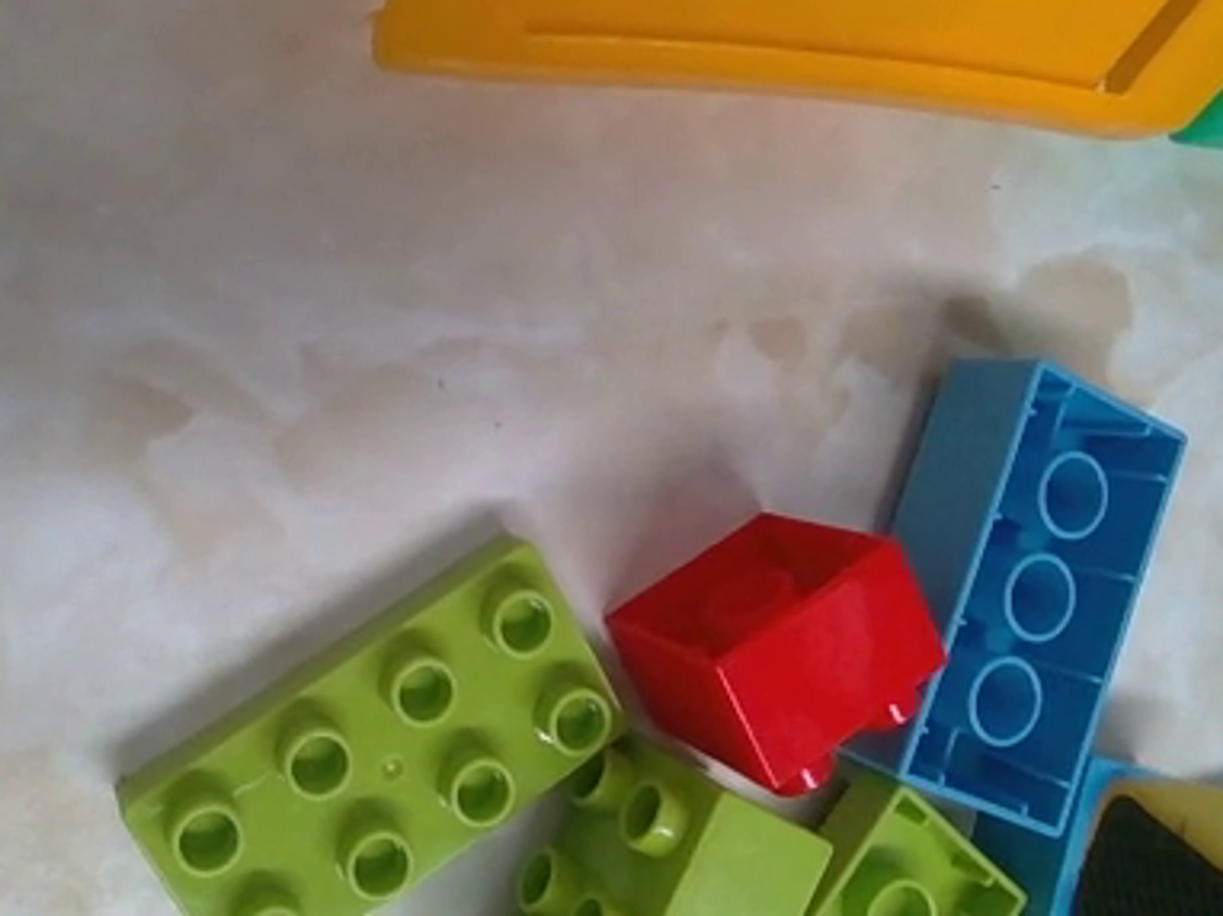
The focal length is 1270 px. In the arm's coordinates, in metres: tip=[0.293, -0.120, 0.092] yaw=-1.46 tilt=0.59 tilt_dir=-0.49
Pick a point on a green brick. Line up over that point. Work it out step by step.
Green brick: pixel (328, 795)
Going straight down, the gripper lands at: (244, 645)
Offset right in the picture ≈ 0.008 m
Offset up in the picture ≈ -0.017 m
Picture right, in the arm's axes = (cos(yaw), sin(yaw)) = (cos(-1.46), sin(-1.46)) = (0.111, -0.994)
Picture up, in the arm's axes = (-sin(yaw), cos(yaw)) = (0.994, 0.111)
Move = offset right × picture right + offset up × picture up = 0.008 × (0.111, -0.994) + (-0.017) × (0.994, 0.111) = (-0.016, -0.010) m
Goal = tip + move = (0.293, -0.120) + (-0.016, -0.010) = (0.277, -0.130) m
Distance to move = √((-0.016)² + (-0.010)²) = 0.019 m
Lined up already (within 0.02 m)? 0.019 < 0.02, so yes
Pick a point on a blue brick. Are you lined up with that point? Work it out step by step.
Blue brick: pixel (1038, 478)
Going straight down, the gripper lands at: (244, 645)
Offset right in the picture ≈ 0.112 m
Offset up in the picture ≈ 0.022 m
Picture right, in the arm's axes = (cos(yaw), sin(yaw)) = (cos(-1.46), sin(-1.46)) = (0.111, -0.994)
Picture up, in the arm's axes = (-sin(yaw), cos(yaw)) = (0.994, 0.111)
Move = offset right × picture right + offset up × picture up = 0.112 × (0.111, -0.994) + 0.022 × (0.994, 0.111) = (0.034, -0.109) m
Goal = tip + move = (0.293, -0.120) + (0.034, -0.109) = (0.327, -0.229) m
Distance to move = √(0.034² + (-0.109)²) = 0.114 m
Lined up (within 0.02 m)? 0.114 ≥ 0.02, so no
